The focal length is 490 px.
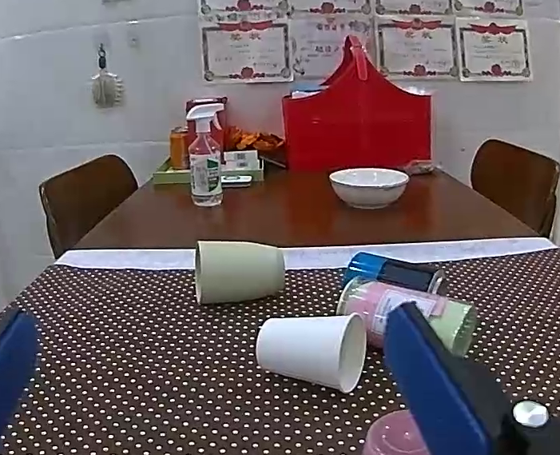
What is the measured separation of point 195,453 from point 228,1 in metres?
1.353

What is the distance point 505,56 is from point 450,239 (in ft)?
3.225

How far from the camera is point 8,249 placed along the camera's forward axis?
1.634 meters

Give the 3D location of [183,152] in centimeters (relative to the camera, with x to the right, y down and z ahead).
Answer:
(-28.0, -21.8, 140.2)

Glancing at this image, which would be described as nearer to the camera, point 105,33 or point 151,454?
point 151,454

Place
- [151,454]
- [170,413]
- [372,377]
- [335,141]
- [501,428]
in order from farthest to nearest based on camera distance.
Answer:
[335,141]
[372,377]
[170,413]
[151,454]
[501,428]

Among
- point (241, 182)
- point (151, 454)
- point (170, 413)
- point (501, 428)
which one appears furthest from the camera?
point (241, 182)

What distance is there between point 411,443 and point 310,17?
4.506 ft

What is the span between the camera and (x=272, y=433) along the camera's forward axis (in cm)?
39.2

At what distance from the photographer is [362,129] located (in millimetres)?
1329

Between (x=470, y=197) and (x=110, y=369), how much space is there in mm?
878

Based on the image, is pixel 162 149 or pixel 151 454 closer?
pixel 151 454

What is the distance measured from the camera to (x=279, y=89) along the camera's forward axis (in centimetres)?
148.5

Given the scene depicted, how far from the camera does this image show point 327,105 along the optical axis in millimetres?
1304

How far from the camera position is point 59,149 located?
1.526 meters

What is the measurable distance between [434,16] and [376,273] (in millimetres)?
1183

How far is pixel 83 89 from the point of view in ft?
4.807

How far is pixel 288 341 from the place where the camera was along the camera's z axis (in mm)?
444

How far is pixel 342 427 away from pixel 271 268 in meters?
0.253

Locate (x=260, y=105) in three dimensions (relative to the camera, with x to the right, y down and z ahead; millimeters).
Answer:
(-58, -376, 1500)

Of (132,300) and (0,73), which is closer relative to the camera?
(132,300)

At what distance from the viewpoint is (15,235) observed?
1618 millimetres

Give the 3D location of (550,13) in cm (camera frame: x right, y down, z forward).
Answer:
(97.2, -70.1, 141.1)
